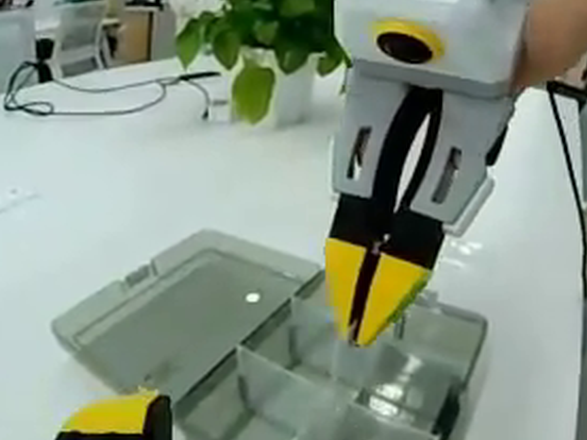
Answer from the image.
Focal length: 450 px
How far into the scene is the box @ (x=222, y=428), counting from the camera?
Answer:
0.228 meters
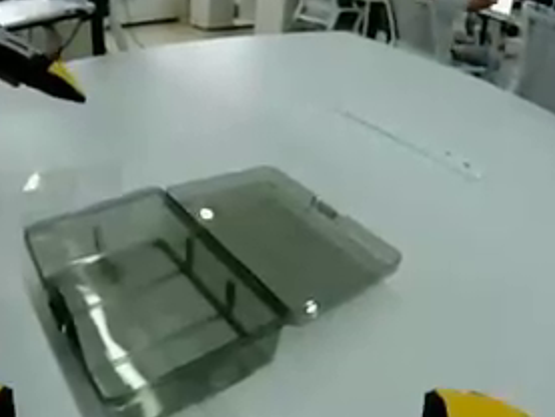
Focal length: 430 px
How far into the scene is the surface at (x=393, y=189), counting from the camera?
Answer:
0.463 meters
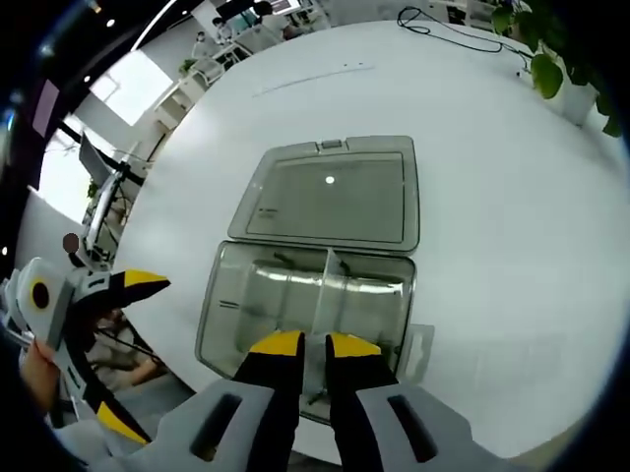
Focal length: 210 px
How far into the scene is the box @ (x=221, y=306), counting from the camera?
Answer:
0.174 meters
